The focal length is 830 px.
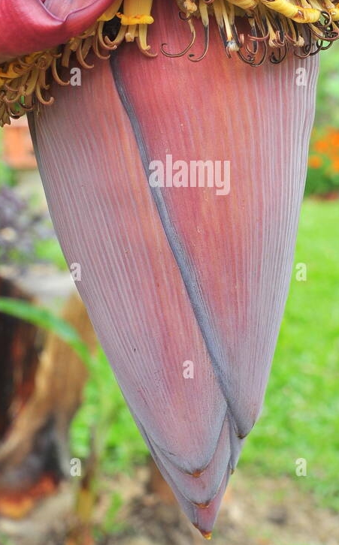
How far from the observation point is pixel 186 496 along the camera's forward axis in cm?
31

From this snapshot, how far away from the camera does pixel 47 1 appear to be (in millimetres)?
238

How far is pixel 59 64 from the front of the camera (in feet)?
0.91

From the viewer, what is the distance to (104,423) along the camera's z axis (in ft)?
5.99

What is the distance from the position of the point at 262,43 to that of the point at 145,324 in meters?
0.11

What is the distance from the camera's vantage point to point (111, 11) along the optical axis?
261mm

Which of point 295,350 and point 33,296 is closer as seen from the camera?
point 33,296

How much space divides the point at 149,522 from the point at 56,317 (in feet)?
2.32

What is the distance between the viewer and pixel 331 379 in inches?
112

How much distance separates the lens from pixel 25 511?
207 centimetres

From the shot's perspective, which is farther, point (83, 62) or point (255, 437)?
point (255, 437)

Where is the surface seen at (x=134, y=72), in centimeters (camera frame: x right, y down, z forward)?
(-1, -7, 28)

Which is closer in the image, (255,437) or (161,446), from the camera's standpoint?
(161,446)

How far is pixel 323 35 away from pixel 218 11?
1.9 inches

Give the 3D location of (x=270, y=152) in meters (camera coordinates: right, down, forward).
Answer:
(0.04, -0.04, 0.29)

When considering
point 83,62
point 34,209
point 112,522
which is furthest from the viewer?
point 34,209

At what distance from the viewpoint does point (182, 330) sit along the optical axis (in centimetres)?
29

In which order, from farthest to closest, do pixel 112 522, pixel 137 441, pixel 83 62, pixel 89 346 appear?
pixel 137 441 > pixel 112 522 > pixel 89 346 > pixel 83 62

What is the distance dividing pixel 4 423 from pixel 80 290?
1733 mm

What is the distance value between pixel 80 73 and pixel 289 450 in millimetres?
2306

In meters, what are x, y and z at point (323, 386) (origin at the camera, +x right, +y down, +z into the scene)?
(0.51, 0.38, 2.77)

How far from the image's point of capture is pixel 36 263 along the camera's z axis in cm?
361

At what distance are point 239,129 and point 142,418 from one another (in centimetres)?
11
